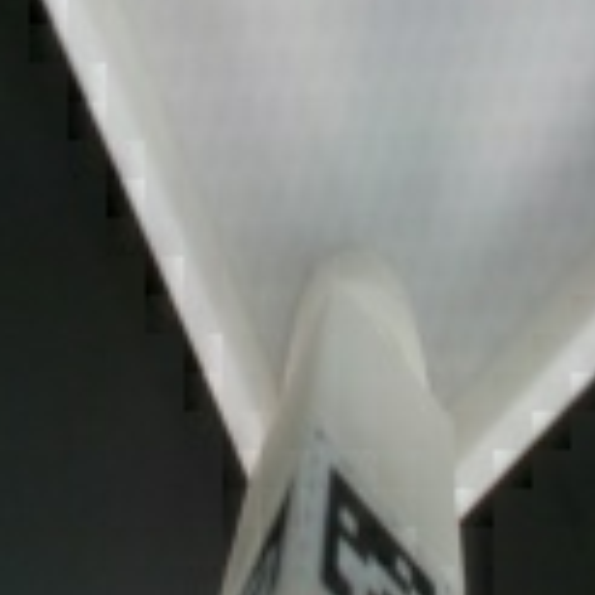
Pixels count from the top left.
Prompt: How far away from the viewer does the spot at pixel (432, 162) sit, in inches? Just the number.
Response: 7.6

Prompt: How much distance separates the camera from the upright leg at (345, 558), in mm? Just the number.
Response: 100

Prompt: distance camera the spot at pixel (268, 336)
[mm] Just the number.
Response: 201

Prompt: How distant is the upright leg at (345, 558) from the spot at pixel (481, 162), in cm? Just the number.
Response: 10.8

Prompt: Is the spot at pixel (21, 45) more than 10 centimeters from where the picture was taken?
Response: yes

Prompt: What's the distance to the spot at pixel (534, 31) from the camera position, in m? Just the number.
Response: 0.187

